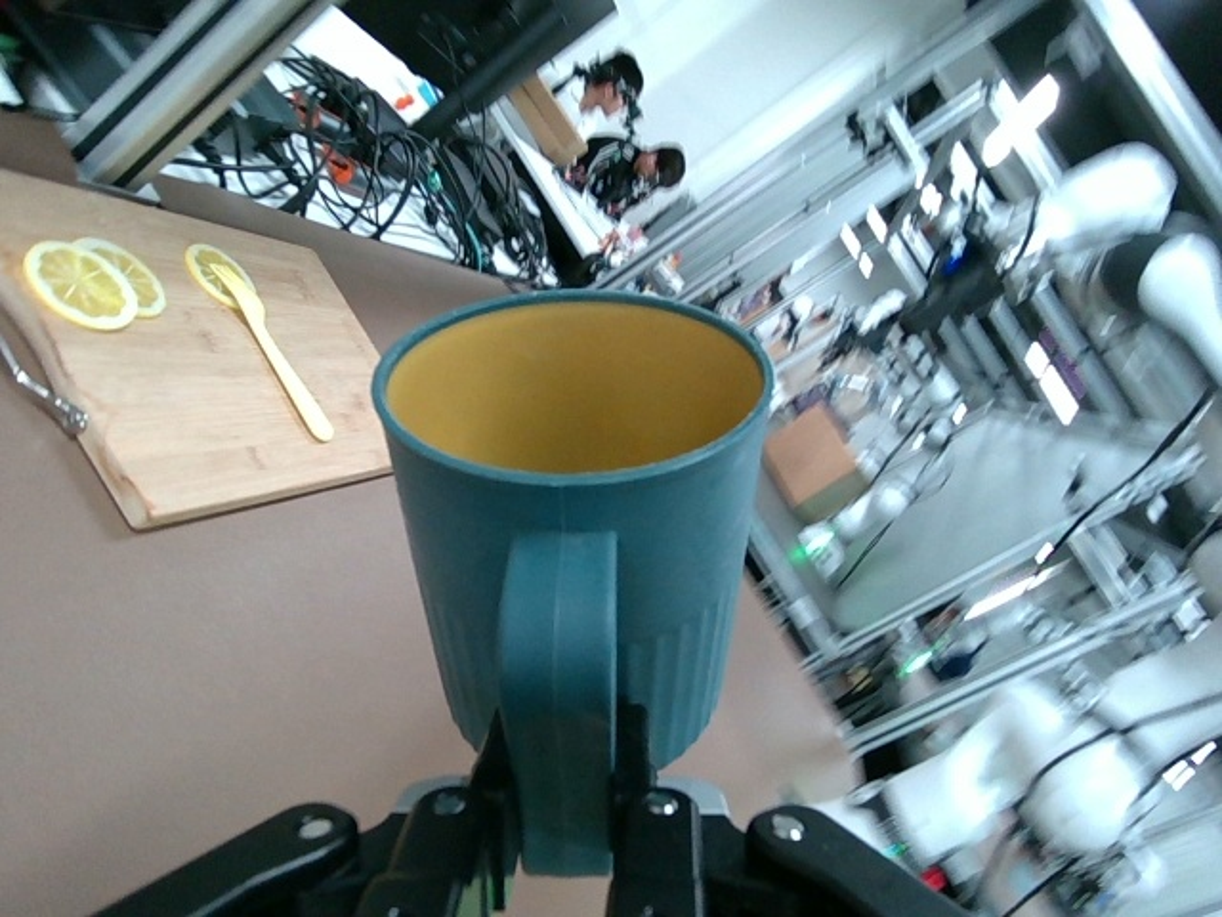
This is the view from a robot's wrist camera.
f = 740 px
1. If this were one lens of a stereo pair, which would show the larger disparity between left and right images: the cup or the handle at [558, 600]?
the handle
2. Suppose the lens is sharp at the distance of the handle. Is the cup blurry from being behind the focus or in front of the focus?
behind the focus
